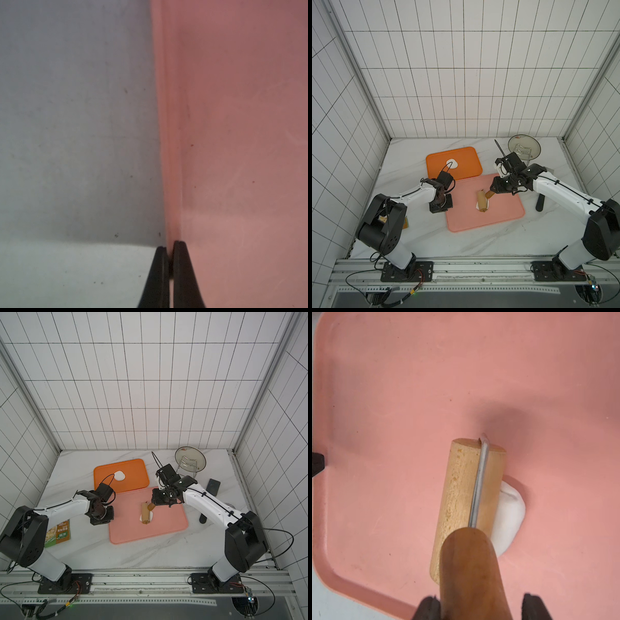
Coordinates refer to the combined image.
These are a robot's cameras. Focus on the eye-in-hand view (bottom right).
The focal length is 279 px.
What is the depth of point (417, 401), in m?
0.245
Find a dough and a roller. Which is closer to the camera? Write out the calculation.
Dough: at (511, 515), depth ~ 20.6 cm
Roller: at (466, 504), depth ~ 17.6 cm
Comparison: 17.6 < 20.6
Closer to the camera: roller
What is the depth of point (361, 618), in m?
0.289
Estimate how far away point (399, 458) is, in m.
0.256
